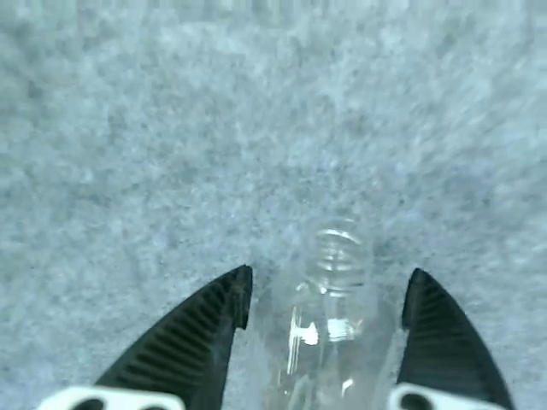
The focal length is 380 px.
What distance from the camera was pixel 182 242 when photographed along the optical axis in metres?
0.125

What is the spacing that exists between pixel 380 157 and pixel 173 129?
6.0 centimetres

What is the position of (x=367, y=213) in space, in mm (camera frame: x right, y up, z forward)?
(26, -3, 119)

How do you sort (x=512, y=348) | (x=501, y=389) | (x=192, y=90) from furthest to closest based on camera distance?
1. (x=512, y=348)
2. (x=192, y=90)
3. (x=501, y=389)

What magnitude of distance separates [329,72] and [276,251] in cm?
5.7

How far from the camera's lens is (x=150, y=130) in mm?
110

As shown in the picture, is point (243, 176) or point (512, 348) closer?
point (243, 176)

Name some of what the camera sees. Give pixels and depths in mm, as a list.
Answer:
- uncapped bottle [333,334]: 125 mm

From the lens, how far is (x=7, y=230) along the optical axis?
0.408 feet

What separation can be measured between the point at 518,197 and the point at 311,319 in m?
0.073

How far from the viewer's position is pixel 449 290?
13.0 cm

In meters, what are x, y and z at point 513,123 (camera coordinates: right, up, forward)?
(0.064, 0.023, 0.107)

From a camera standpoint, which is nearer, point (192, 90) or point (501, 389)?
point (501, 389)

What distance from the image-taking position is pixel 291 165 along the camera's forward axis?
4.46 inches

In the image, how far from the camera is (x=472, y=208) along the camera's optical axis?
11.7 centimetres

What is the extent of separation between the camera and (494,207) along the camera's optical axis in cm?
11.7

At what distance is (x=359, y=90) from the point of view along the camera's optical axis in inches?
4.11

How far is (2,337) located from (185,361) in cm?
10.2
